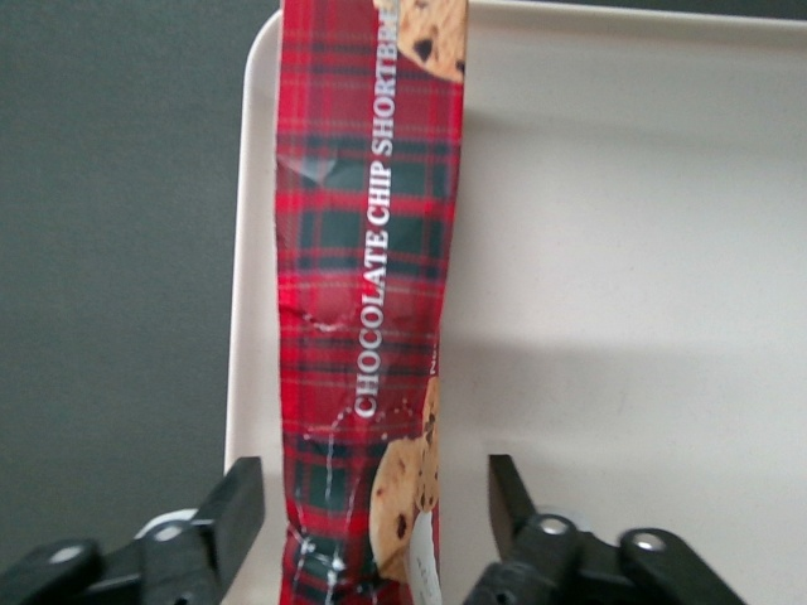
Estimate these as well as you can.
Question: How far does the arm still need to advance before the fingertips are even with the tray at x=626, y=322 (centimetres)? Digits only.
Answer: 2.5

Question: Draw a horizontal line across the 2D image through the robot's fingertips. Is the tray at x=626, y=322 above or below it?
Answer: above

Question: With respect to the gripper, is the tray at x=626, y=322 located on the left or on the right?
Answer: right

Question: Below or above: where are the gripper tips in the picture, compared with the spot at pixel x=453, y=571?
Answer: above

